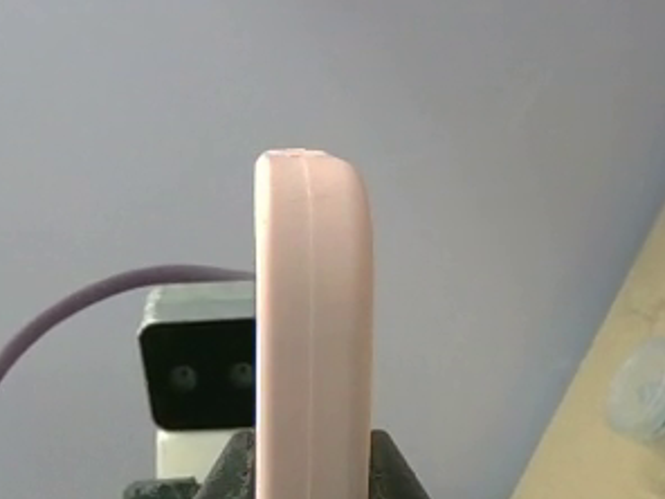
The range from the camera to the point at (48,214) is seventy-one centimetres.
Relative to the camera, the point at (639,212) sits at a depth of seventy-six centimetres.
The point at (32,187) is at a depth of seventy-one centimetres.
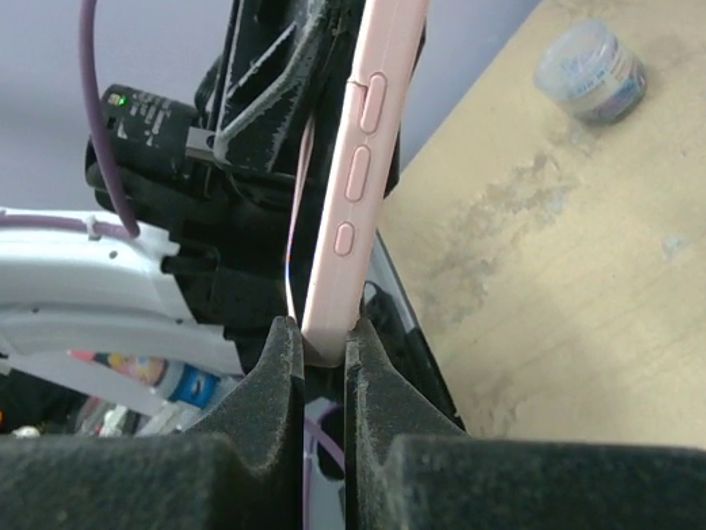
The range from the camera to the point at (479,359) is forty-four centimetres.
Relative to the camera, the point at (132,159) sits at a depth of twenty-nine centimetres.
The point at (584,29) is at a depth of forty-two centimetres.
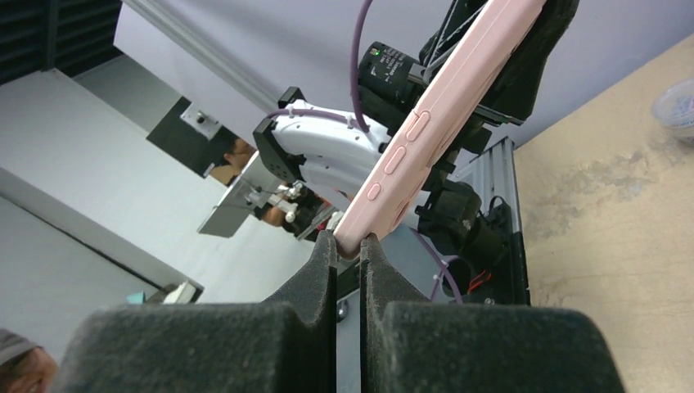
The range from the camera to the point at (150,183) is two hundred seventy-six centimetres.
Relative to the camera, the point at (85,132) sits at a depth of two hundred sixty-eight centimetres.
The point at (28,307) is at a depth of two hundred thirteen centimetres.
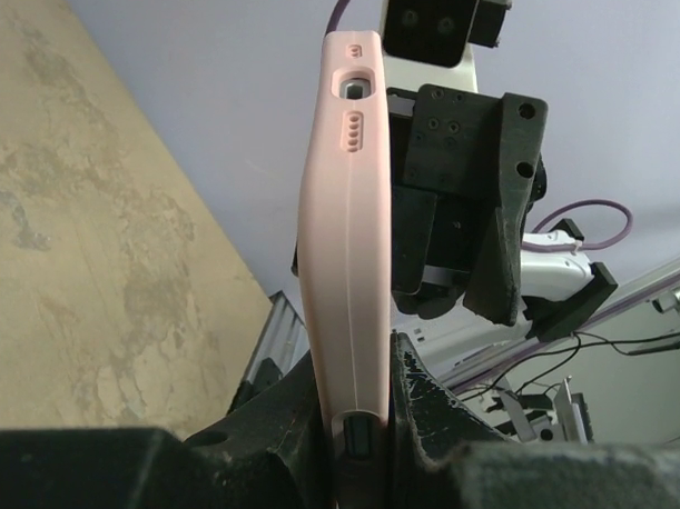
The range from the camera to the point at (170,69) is seventy-three centimetres.
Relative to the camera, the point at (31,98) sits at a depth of fifty centimetres.
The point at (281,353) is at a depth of seventy-one centimetres.
